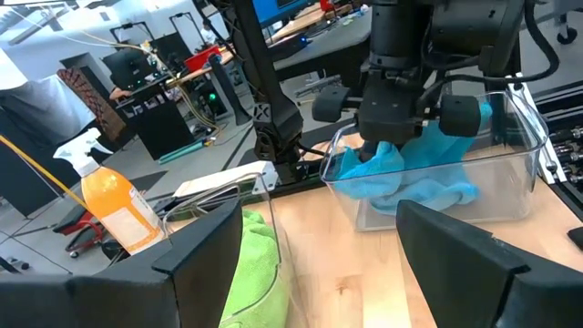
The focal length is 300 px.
What would it take, sideways and vertically, for the arm to point at the green towel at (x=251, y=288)? [millimetres] Answer: 56 to the left / 178 down
How far is the green towel from where the picture was taken? [millimetres] Number only. Answer: 320
